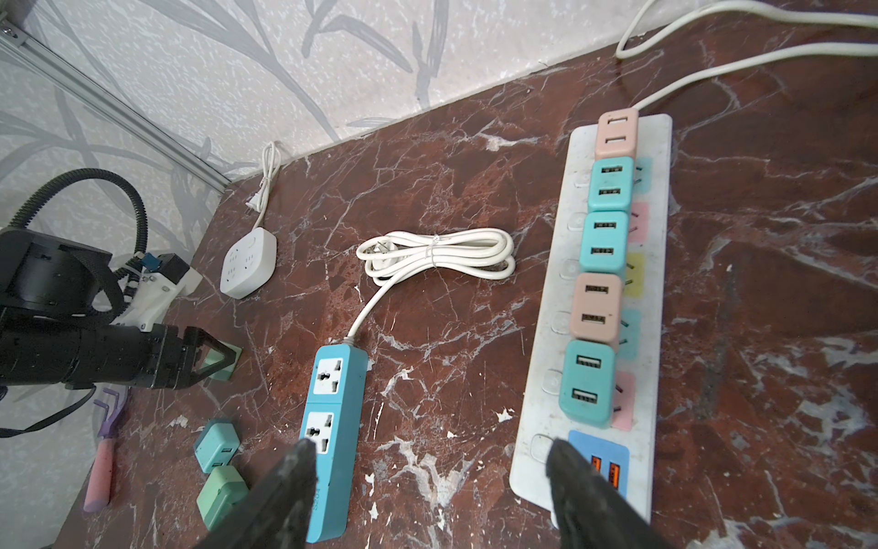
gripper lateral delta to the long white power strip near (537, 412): Right by 3 in
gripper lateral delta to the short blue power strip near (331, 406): Left by 4 in
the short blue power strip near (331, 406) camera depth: 12 in
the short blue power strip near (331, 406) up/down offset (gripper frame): Down by 6 in
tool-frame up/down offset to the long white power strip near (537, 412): Down by 4 in
